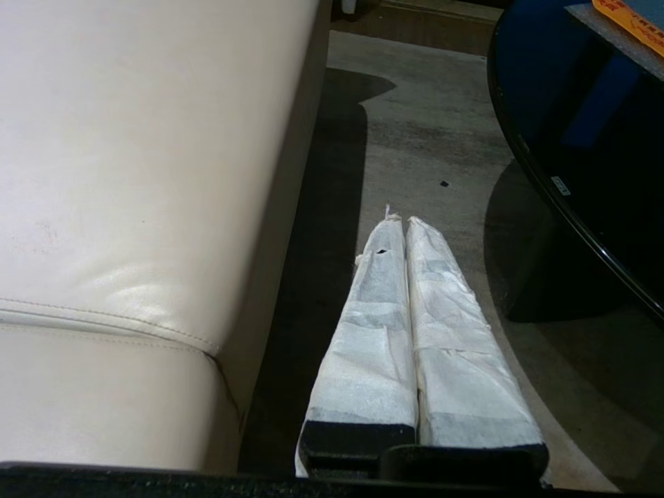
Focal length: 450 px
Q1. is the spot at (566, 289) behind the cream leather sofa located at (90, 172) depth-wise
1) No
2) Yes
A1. 2) Yes

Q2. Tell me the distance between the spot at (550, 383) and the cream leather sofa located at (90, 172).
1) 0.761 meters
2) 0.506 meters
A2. 1) 0.761 meters

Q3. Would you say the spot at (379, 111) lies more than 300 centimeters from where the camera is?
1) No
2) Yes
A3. 1) No

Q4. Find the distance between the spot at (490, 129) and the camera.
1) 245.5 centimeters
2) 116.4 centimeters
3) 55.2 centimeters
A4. 2) 116.4 centimeters

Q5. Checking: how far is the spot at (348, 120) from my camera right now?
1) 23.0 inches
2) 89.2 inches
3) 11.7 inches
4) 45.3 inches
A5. 4) 45.3 inches

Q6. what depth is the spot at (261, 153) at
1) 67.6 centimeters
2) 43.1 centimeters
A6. 2) 43.1 centimeters

